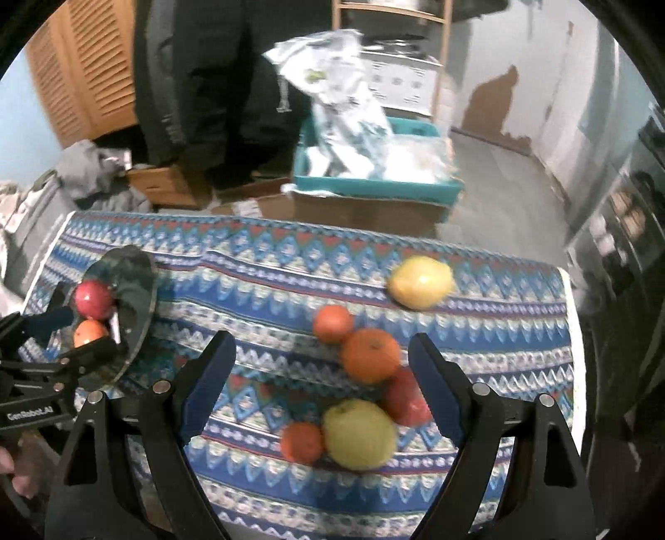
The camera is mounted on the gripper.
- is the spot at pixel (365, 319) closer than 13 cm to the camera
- No
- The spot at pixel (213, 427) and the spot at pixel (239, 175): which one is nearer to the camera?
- The spot at pixel (213, 427)
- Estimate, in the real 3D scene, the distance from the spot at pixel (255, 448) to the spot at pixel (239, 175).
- 83.2 cm
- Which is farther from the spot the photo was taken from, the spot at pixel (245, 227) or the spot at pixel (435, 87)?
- The spot at pixel (435, 87)
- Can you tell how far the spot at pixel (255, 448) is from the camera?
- 22.3 cm
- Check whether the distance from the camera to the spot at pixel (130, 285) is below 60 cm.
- Yes
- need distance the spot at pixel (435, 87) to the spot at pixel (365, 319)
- 62.7 cm
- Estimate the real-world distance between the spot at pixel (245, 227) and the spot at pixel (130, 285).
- 22.5 cm
